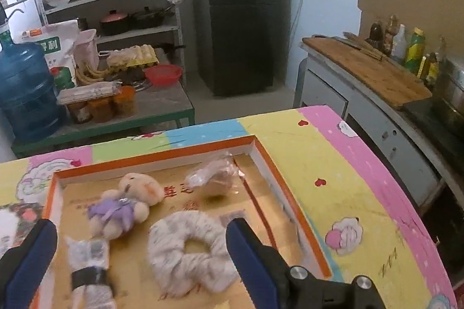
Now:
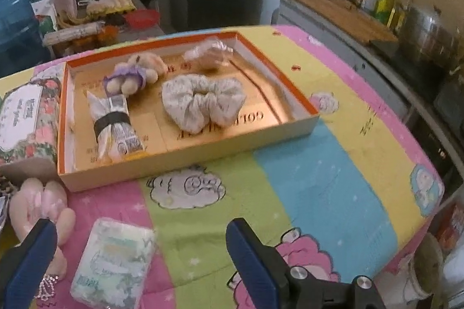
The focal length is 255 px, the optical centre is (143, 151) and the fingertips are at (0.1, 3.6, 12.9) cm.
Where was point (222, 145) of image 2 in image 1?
out of view
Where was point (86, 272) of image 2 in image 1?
out of view
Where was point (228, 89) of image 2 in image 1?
[224, 251]
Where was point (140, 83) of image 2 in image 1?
[125, 228]
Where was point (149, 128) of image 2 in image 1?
[130, 281]
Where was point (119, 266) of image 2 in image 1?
out of view
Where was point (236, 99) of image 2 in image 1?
[229, 272]
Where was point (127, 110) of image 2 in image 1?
[107, 261]
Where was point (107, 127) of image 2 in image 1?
[80, 287]
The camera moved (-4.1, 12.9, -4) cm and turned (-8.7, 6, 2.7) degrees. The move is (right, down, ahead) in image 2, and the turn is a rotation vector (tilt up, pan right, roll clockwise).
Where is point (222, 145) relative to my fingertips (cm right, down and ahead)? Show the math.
In image 1: out of view, so can't triangulate
Estimated depth ≈ 24.8 cm
Right of the camera ≈ 8.0 cm
Down from the camera ≈ -0.6 cm
Offset = (right, down, depth) − fingertips = (8.0, -0.6, 24.8) − (0.1, 3.6, 12.9) = (7.9, -4.2, 11.9) cm
Between the fingers? no
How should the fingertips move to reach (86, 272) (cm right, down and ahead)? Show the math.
In image 1: out of view, so can't triangulate
Estimated depth ≈ 18.3 cm
Right of the camera ≈ -4.5 cm
Down from the camera ≈ 9.7 cm
Offset = (right, down, depth) − fingertips = (-4.5, 9.7, 18.3) − (0.1, 3.6, 12.9) = (-4.6, 6.1, 5.4) cm
Between the fingers? no
